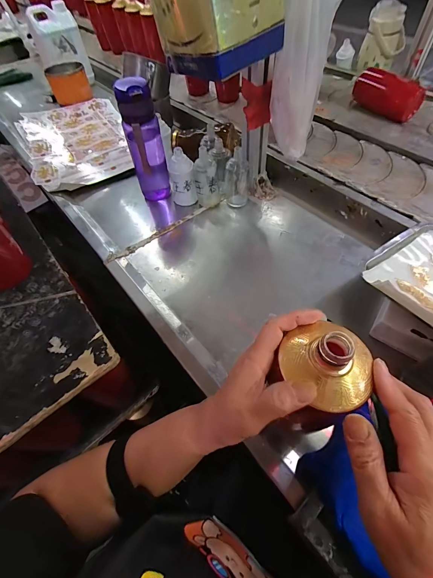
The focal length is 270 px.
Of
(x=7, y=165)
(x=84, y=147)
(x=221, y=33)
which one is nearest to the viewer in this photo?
(x=221, y=33)

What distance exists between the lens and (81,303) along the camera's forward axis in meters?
0.391

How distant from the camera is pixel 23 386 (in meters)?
0.332

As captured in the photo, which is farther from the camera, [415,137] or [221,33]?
[415,137]

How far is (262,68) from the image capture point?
1.487 ft

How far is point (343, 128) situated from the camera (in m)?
0.698

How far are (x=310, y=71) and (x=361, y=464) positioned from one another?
457mm

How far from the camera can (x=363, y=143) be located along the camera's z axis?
0.663 meters

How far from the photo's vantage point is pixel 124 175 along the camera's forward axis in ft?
2.274

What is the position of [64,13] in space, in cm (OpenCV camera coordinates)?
(-50.0, -90.7, 88.1)

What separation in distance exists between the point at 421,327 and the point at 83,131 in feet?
3.226

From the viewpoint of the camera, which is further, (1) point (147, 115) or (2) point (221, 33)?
(1) point (147, 115)

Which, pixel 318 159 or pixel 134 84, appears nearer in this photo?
pixel 134 84

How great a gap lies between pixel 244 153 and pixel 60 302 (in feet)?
1.502

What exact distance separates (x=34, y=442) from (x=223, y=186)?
22.48 inches

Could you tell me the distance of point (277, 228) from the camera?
0.579m

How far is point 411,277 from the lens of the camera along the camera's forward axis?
1.353 ft

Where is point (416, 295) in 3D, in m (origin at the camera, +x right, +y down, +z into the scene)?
(0.294, 0.010, 0.392)

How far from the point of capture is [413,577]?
0.160 m

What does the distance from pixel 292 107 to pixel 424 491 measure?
1.526ft

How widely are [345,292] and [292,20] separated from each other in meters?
0.405

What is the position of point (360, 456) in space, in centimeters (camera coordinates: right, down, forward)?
(10.2, 11.8, 18.9)

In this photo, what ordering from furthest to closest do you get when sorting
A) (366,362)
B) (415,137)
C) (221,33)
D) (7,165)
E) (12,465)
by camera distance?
1. (7,165)
2. (415,137)
3. (12,465)
4. (221,33)
5. (366,362)
